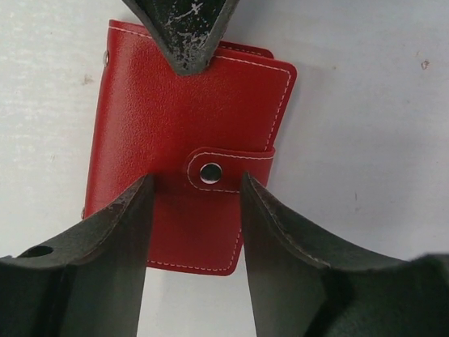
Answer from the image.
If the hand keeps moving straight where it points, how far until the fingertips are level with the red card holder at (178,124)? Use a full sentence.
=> Looking down the gripper's axis, the fingertips are behind the red card holder at (178,124) by 1.4 cm.
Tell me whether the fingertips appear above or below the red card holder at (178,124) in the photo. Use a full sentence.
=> In the photo, the fingertips are below the red card holder at (178,124).
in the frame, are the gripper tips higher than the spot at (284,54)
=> No.
